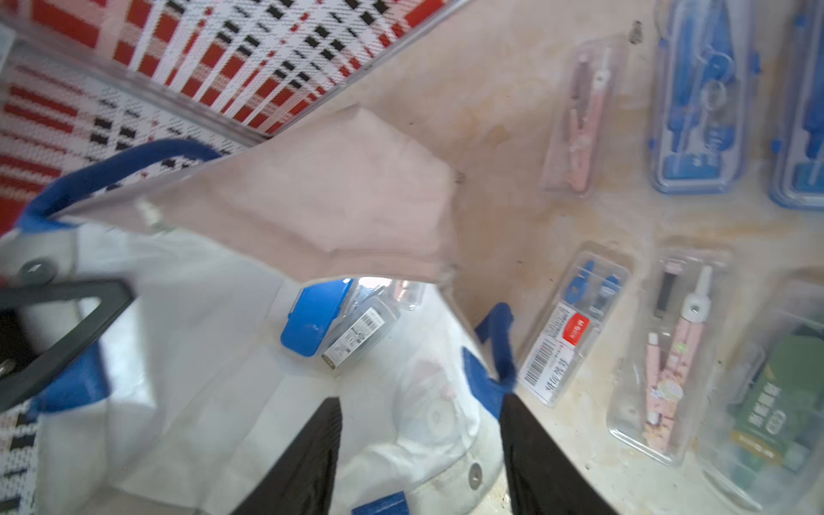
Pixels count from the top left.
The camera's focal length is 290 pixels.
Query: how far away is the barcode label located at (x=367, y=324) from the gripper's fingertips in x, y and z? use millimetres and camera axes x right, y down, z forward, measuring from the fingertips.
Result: (-53, 27, 250)
